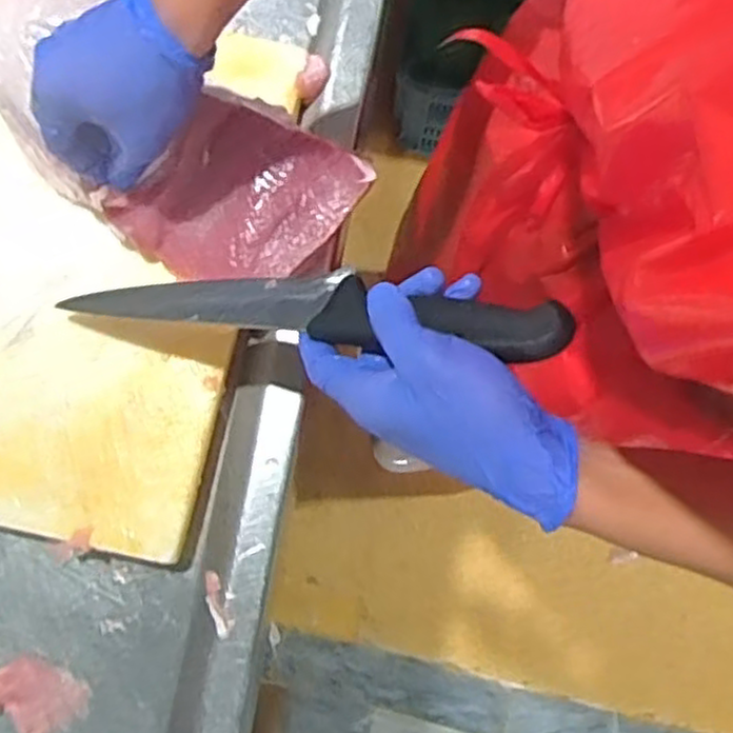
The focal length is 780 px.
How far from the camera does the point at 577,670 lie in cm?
136.6

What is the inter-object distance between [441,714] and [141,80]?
1237 mm

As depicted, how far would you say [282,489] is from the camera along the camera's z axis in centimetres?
52.6

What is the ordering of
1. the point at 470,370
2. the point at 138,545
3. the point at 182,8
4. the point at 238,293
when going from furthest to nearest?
the point at 138,545 > the point at 238,293 > the point at 182,8 > the point at 470,370

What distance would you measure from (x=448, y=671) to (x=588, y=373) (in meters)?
1.07

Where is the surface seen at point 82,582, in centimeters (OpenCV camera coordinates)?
(-19.7, 15.0, 54.4)

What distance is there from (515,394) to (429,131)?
112.6cm

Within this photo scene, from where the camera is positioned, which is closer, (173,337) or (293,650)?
(173,337)

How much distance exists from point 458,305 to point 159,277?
0.25 meters

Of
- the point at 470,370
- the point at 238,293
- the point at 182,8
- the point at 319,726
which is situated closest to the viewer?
the point at 470,370

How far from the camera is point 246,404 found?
0.55 m

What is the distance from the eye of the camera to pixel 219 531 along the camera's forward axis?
533 mm

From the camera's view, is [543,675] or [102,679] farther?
[543,675]

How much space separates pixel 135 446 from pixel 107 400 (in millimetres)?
37

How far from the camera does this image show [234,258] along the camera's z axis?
0.52 m

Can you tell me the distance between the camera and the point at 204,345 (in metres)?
0.53

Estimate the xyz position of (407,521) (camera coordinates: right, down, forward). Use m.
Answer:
(0.072, 0.277, 1.395)

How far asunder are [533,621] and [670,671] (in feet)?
0.84

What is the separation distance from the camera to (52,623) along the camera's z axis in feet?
1.77

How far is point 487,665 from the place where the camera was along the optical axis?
137.1 centimetres

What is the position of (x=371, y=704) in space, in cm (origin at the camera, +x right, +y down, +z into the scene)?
(0.8, 58.7, 136.3)

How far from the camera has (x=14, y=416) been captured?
0.54 metres

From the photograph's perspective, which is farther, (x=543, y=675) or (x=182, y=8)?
(x=543, y=675)
